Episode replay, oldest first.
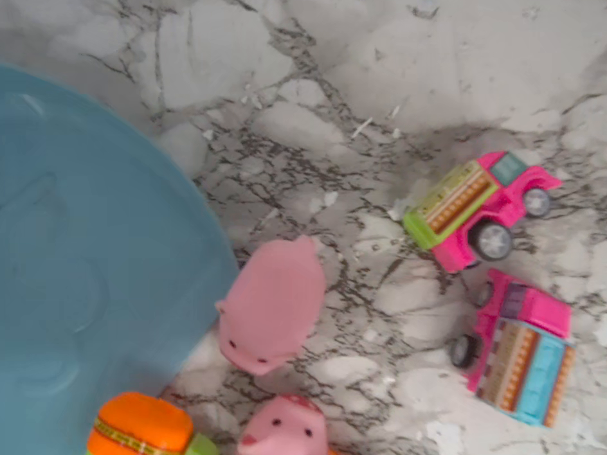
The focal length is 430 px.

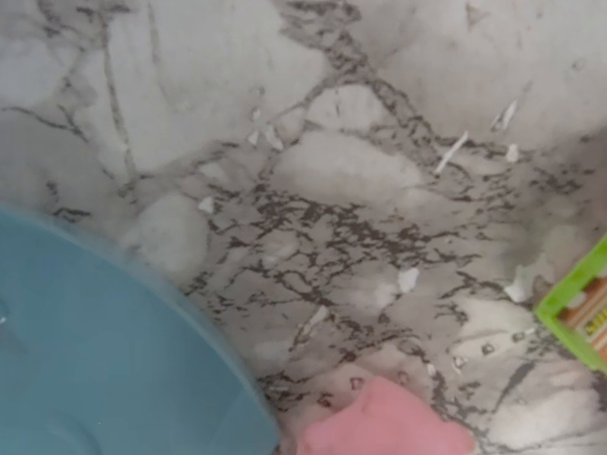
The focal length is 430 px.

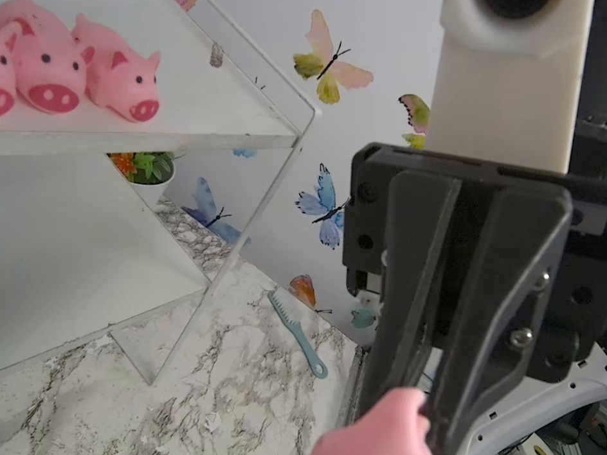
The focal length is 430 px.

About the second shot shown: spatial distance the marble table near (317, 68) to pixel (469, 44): 0.036 metres
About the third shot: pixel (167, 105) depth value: 0.258 metres
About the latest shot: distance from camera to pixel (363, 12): 0.624 metres
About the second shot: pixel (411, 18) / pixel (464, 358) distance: 0.077 metres
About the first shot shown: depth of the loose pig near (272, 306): 0.147 metres
